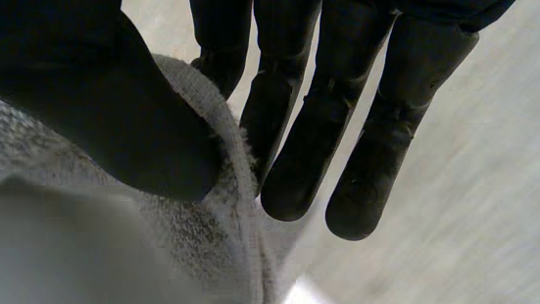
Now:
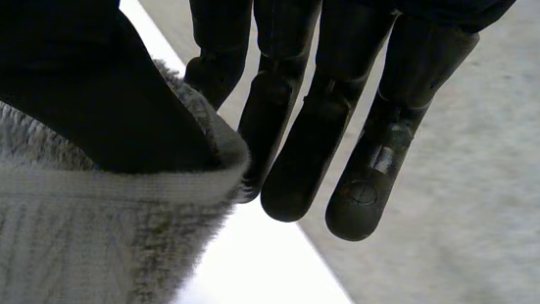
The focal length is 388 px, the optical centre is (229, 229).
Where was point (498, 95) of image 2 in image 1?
[505, 133]
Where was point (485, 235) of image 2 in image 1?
[534, 278]
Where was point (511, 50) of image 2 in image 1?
[506, 90]
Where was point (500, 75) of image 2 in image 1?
[502, 114]
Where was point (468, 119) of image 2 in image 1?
[481, 159]
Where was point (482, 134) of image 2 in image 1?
[500, 173]
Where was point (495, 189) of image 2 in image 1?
[530, 226]
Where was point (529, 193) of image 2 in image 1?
out of view
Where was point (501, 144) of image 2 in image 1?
[523, 180]
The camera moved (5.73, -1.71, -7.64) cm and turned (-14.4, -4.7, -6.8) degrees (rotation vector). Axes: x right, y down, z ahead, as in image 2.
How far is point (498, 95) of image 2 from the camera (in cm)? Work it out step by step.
Same point in image 1: (505, 133)
Lens distortion: small
With the camera's turn undone = (505, 133) rotated by (14.4, 4.7, 6.8) degrees = (604, 52)
Disparity in x = 604 - 498 = 106 px
Pixels from centre = 604 - 229 = 375 px
Depth = (focal length * move right - pixels from centre * move ahead) / disparity = (388 * 5.73 - 375 * (-7.64)) / 106 = (2223.24 - (-2865)) / 106 = 5088.24 / 106 = 48.0 cm
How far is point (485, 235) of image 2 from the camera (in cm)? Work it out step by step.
Same point in image 1: (534, 278)
Lens distortion: small
With the camera's turn undone = (534, 278) rotated by (14.4, 4.7, 6.8) degrees = (582, 220)
Disparity in x = 582 - 485 = 97 px
Pixels from centre = 582 - 229 = 353 px
Depth = (focal length * move right - pixels from centre * move ahead) / disparity = (388 * 5.73 - 353 * (-7.64)) / 97 = (2223.24 - (-2696.92)) / 97 = 4920.16 / 97 = 50.7 cm
